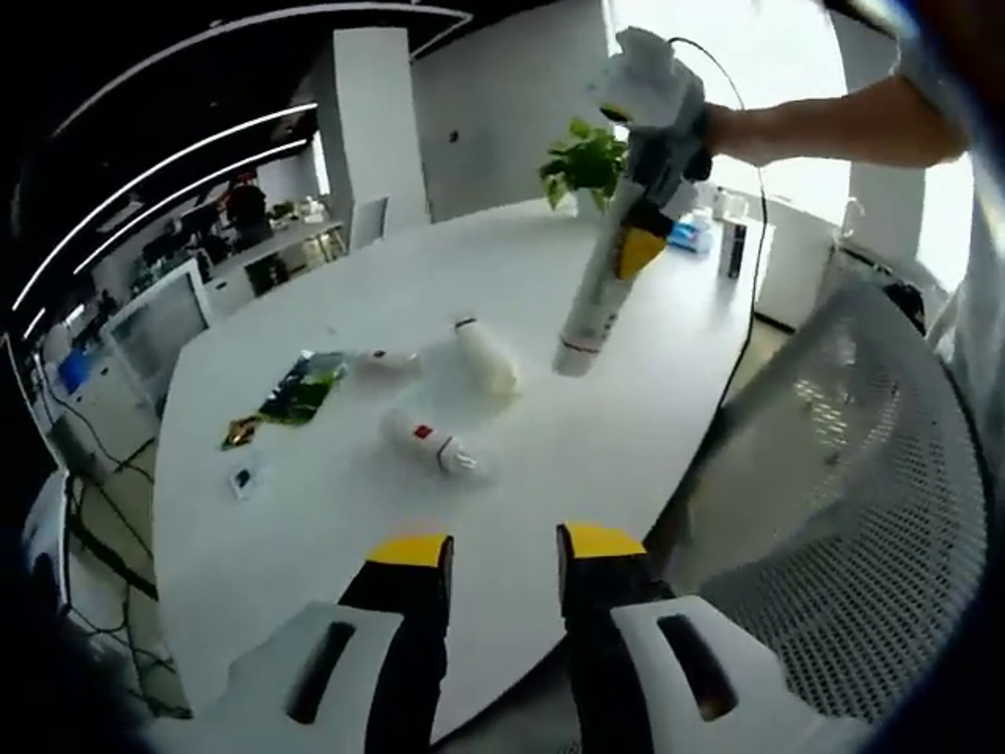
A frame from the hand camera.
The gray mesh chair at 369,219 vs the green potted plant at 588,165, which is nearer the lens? The green potted plant.
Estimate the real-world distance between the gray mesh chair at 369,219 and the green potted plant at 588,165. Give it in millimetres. 1305 millimeters.
